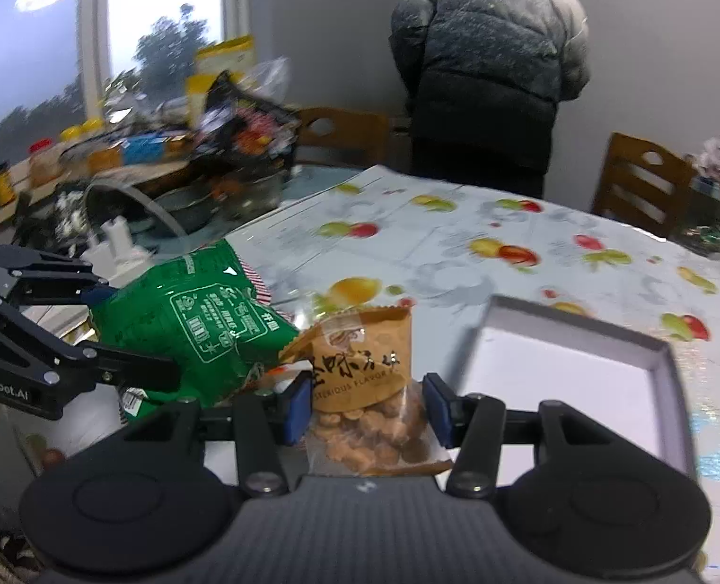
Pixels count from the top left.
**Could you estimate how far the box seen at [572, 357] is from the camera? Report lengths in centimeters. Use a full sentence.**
The camera is separated from the box seen at [572, 357] by 27.8 cm.

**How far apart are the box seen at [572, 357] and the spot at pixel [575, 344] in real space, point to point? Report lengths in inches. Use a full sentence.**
As the crow flies, the box seen at [572, 357] to the spot at pixel [575, 344] is 0.5 in.

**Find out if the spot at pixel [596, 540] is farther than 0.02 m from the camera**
yes

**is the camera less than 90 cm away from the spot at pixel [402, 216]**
yes

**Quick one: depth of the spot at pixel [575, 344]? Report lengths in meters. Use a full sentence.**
In this image, the depth of the spot at pixel [575, 344] is roughly 0.283 m.

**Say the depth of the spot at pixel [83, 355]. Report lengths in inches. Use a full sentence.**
Looking through the camera, the spot at pixel [83, 355] is about 4.4 in away.

